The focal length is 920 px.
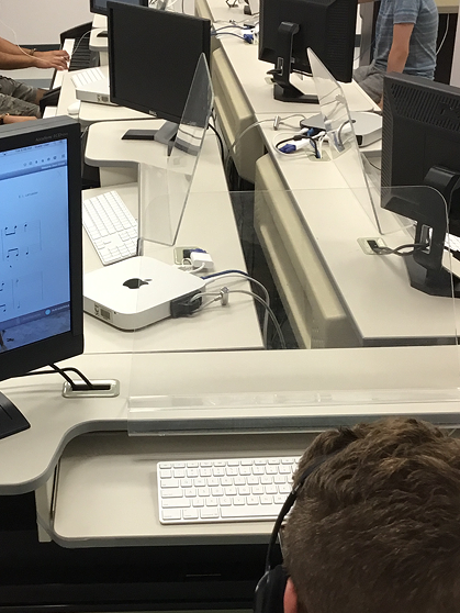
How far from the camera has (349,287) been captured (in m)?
1.94

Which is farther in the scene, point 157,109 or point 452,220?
point 157,109

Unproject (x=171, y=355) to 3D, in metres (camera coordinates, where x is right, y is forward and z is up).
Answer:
(-0.10, 1.59, -0.09)

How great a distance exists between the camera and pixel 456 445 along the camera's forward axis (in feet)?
2.69

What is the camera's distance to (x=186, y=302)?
193cm

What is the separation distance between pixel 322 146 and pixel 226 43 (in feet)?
5.52

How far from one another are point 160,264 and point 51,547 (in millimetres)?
802

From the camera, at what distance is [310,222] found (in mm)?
2057

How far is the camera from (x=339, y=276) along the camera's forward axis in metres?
1.97

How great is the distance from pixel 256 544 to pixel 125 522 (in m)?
0.21

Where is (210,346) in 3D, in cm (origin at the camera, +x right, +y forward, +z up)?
(-4, 181, -8)

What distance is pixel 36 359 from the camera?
4.74ft

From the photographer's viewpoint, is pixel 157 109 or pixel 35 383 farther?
pixel 157 109

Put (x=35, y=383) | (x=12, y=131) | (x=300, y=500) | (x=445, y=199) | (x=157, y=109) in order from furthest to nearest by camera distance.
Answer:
1. (x=157, y=109)
2. (x=445, y=199)
3. (x=35, y=383)
4. (x=12, y=131)
5. (x=300, y=500)

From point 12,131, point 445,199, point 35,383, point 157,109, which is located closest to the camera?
point 12,131

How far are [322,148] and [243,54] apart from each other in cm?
147

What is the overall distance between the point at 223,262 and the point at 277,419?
0.67m

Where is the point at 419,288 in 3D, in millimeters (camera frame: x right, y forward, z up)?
(395, 1967, 37)

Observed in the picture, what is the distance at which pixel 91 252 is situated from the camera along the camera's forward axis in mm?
2312

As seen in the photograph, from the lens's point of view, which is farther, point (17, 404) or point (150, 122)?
point (150, 122)

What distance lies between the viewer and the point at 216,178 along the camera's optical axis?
2.96 metres

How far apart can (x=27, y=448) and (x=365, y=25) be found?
17.3 ft

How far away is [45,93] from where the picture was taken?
4.59 m
